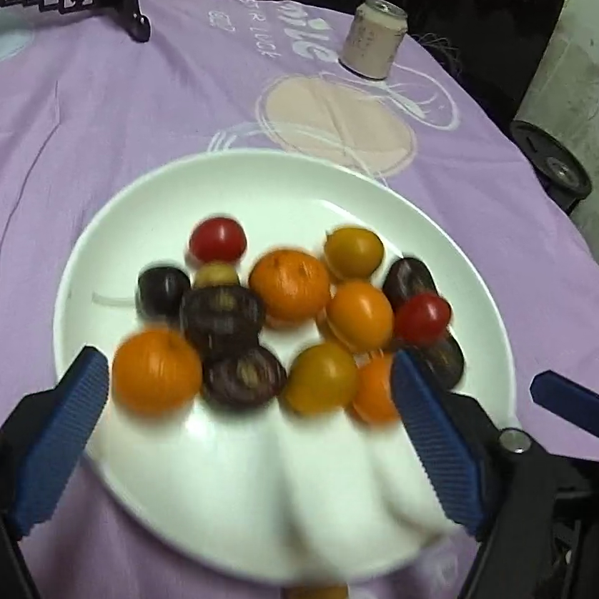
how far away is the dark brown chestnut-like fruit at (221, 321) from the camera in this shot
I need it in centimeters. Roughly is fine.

20cm

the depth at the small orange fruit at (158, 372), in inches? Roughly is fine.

7in

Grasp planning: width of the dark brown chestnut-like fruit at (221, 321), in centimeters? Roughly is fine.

4cm

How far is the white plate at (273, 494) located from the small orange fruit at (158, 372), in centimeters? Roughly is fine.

8cm

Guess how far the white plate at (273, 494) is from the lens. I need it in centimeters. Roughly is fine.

18cm

